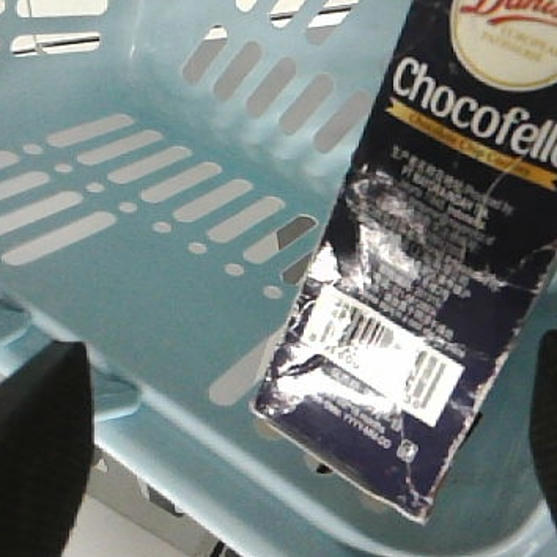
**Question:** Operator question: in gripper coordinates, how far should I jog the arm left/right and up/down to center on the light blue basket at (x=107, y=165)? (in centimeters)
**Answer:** left: 7.9 cm; down: 2.9 cm

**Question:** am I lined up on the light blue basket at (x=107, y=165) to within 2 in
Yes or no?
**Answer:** no

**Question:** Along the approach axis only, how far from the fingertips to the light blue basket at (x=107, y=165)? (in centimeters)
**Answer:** approx. 20.1 cm

